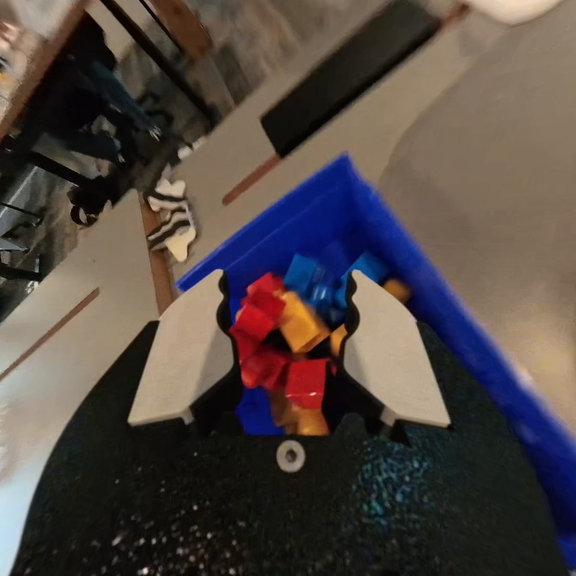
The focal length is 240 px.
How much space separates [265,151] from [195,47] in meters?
2.188

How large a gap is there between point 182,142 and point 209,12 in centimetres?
122.2

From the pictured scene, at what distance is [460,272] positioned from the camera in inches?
9.09

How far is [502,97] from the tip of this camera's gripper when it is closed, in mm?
304

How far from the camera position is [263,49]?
1534mm

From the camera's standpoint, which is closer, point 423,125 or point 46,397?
point 423,125

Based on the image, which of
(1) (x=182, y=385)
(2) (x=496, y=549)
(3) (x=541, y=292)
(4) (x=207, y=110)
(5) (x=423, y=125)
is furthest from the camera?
(4) (x=207, y=110)

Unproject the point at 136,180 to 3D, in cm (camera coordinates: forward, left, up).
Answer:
(194.1, 122.1, 86.6)

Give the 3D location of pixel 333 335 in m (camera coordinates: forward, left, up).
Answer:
(0.212, -0.040, -0.042)

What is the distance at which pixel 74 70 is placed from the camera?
3.547 ft

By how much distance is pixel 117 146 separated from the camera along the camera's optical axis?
1.846 meters

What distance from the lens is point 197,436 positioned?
0.066 meters

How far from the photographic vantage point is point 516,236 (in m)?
0.217

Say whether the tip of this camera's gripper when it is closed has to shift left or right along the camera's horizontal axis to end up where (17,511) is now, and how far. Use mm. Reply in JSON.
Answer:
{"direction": "left", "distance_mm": 513}

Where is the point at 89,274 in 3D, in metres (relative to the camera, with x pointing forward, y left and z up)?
(0.507, 0.417, 0.029)

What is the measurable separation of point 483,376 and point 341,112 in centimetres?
37.1

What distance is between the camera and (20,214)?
3.082 metres

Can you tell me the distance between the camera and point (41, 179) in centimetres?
304.6

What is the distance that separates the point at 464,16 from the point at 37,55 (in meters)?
1.583

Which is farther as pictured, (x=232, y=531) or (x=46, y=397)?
(x=46, y=397)

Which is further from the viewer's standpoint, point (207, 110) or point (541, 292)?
point (207, 110)

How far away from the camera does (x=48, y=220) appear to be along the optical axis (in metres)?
2.642

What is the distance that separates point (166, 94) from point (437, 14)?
2.415 metres

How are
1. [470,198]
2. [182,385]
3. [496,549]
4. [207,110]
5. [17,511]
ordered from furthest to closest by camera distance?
[207,110]
[17,511]
[470,198]
[182,385]
[496,549]

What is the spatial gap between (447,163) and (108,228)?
60.2 cm

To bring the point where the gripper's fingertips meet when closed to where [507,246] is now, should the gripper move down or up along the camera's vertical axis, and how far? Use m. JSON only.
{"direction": "up", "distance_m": 0.028}

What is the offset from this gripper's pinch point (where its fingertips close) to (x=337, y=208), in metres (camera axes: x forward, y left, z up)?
(0.095, -0.048, 0.069)
